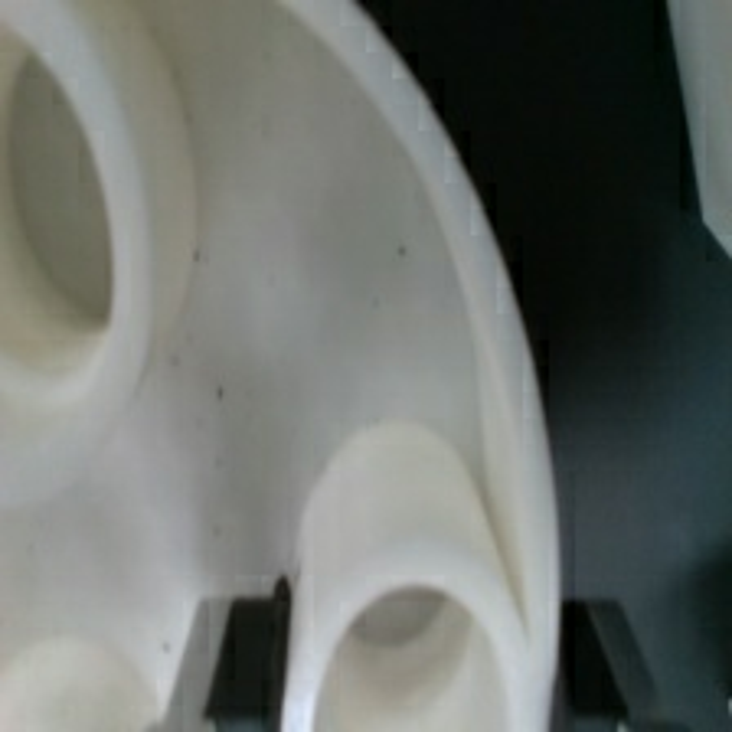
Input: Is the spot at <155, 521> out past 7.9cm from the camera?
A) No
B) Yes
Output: B
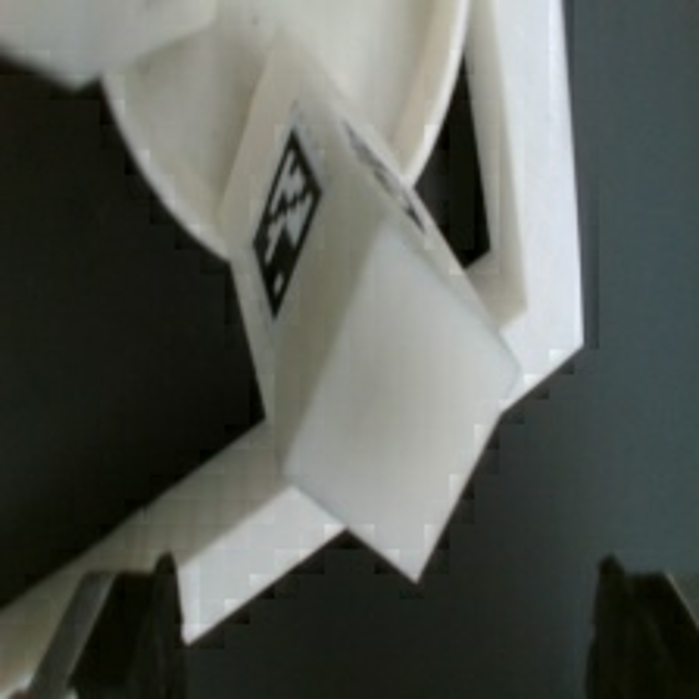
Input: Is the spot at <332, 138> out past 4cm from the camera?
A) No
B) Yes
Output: B
